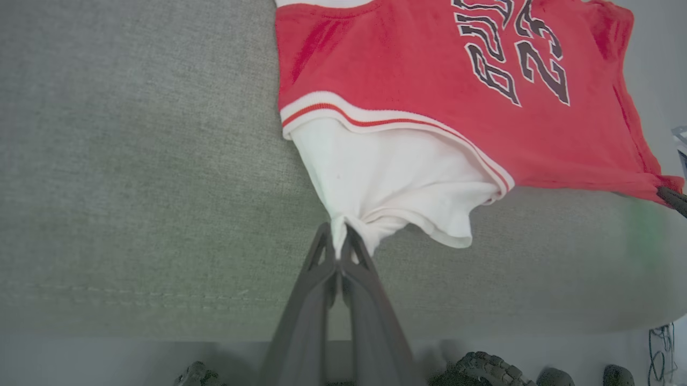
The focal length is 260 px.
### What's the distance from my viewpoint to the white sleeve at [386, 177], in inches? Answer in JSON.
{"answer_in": 5.6}

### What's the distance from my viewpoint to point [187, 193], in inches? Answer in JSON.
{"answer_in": 5.2}

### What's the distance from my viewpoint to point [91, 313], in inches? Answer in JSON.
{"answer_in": 4.6}

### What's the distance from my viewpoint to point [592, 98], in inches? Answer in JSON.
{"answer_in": 9.2}

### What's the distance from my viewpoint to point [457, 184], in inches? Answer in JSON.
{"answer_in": 6.1}

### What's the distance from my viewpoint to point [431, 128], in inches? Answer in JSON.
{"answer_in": 6.2}

